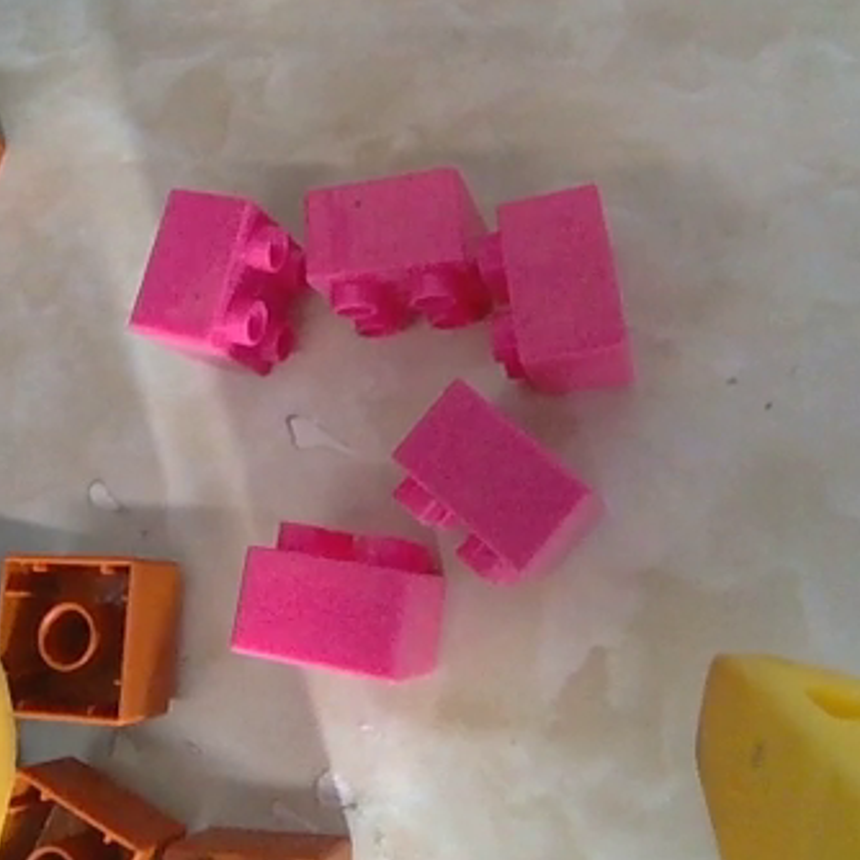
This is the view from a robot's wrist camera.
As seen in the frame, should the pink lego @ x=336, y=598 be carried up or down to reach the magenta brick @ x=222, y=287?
Up.
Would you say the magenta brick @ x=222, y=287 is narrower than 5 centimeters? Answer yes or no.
Yes.
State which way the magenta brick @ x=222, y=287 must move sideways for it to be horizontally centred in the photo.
Right.
